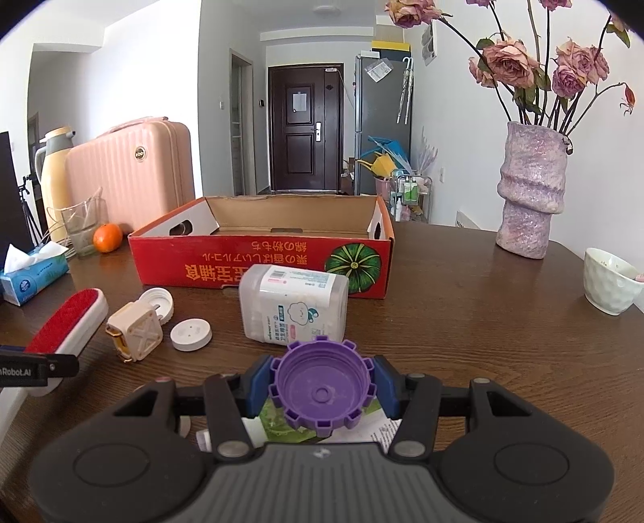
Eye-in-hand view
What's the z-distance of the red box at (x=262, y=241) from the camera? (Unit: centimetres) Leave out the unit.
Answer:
30.4
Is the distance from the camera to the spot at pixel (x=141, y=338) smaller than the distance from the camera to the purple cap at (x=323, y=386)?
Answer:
nope
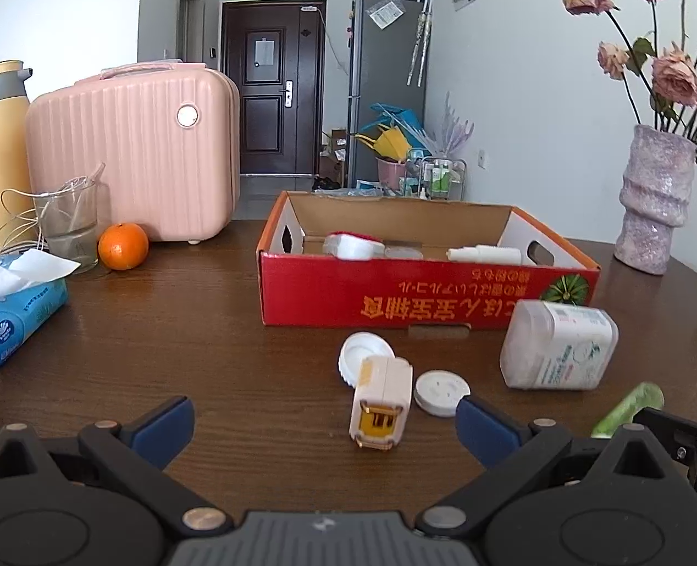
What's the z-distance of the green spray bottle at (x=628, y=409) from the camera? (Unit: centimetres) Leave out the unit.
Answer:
23.4
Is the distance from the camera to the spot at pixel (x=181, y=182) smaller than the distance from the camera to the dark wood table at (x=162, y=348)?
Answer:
nope
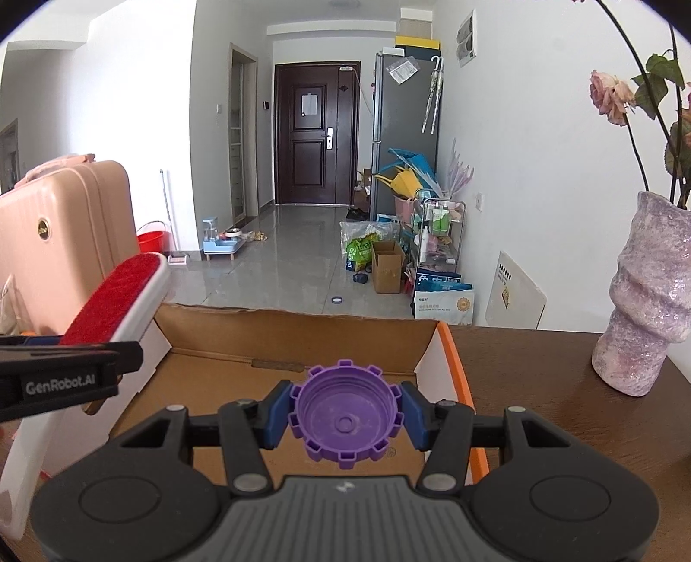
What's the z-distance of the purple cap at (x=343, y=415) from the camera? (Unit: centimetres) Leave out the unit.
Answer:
13.5
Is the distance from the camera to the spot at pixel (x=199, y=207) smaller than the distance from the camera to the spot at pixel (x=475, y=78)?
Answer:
nope
